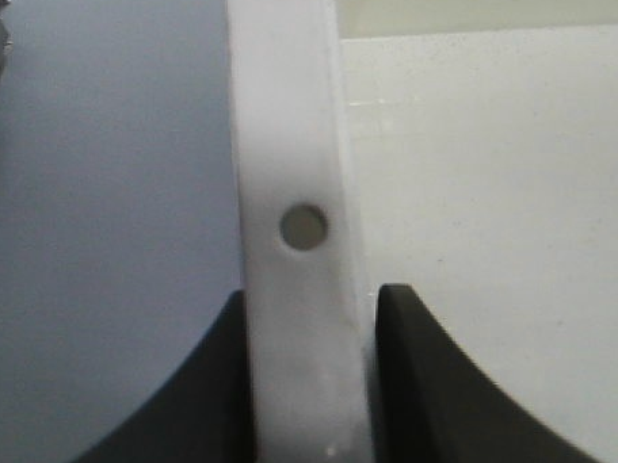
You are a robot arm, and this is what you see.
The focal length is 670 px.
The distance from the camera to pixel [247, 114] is 3.6 in.
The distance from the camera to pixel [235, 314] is 4.2 in.
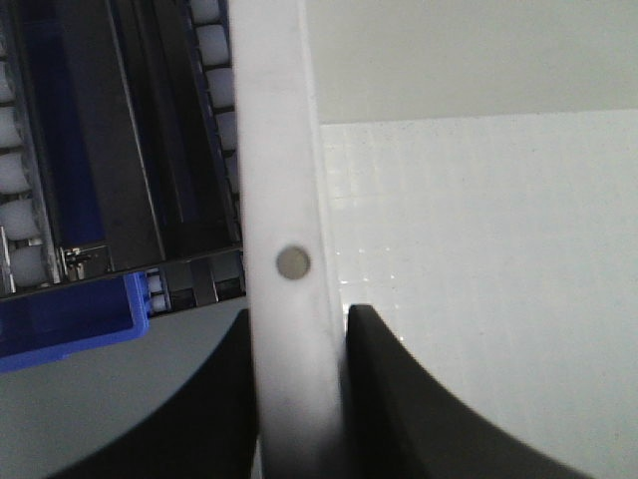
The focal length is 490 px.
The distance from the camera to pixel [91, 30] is 14.3 in.
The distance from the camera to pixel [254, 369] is 3.5 in.
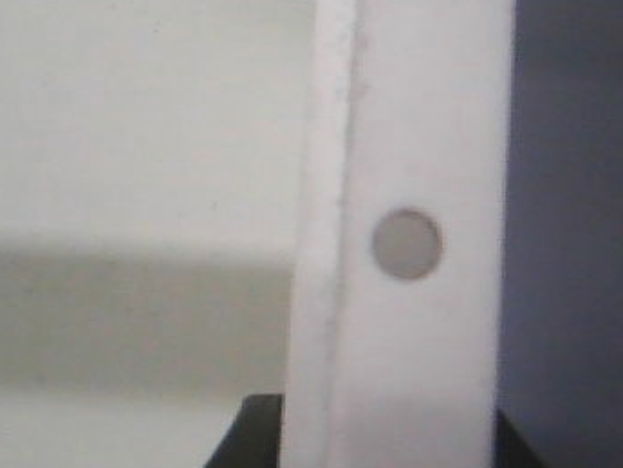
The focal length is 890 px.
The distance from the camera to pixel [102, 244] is 18.2 in.
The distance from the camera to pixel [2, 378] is 17.3 in.
